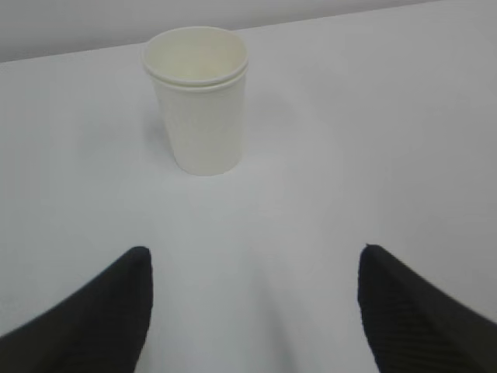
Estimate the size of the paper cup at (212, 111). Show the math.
Physical size ≈ 10.4 cm
Opposite edges: (185, 28), (231, 167)
Size in pixels = √((231 − 185)² + (167 − 28)²) = 146 px
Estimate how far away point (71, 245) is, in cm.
24.3
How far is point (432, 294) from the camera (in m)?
0.085
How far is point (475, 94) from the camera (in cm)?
36.2
